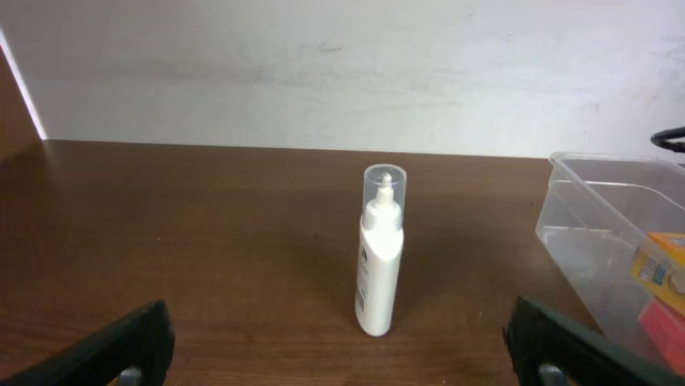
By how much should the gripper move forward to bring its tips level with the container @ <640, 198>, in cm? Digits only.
27.8
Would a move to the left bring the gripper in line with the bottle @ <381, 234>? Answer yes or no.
no
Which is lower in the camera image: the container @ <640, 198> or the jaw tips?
the jaw tips
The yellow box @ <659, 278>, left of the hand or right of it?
right
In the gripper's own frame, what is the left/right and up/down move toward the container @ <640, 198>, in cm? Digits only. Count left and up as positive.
-33.7, -10.5
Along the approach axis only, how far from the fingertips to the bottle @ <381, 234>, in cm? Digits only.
13.7
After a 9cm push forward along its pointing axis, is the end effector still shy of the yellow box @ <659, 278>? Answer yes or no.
yes
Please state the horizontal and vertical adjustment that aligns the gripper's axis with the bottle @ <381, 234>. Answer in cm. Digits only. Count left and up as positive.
-2.7, -6.1
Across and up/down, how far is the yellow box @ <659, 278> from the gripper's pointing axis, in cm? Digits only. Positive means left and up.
-22.1, -8.6
